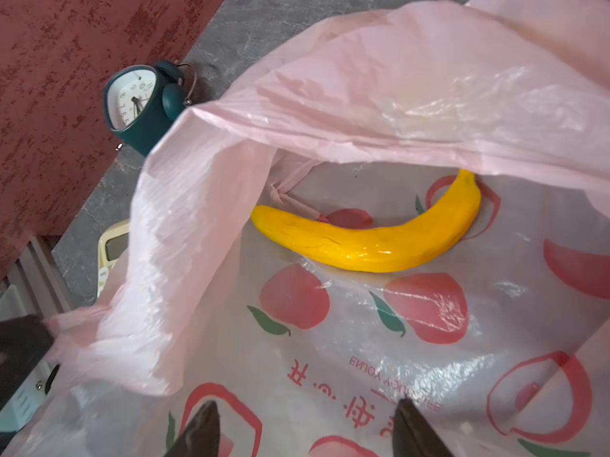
From the end effector fingertips to the banana near [370, 245] it is 15.6 cm.
